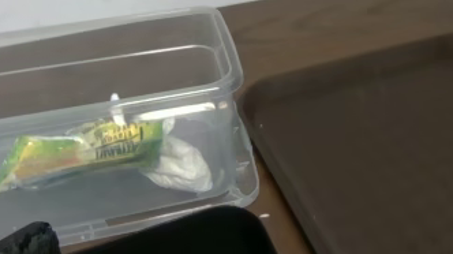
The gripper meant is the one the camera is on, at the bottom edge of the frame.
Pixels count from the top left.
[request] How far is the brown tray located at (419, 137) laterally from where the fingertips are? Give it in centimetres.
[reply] right by 13.0
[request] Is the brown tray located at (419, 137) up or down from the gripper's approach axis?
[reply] down
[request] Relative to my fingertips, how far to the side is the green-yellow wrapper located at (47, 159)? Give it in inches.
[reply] left by 6.3
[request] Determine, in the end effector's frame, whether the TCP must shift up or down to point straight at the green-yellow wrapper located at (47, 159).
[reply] down
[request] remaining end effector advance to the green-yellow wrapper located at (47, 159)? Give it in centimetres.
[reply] 20.2
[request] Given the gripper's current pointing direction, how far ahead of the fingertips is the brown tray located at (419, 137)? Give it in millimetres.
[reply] 237
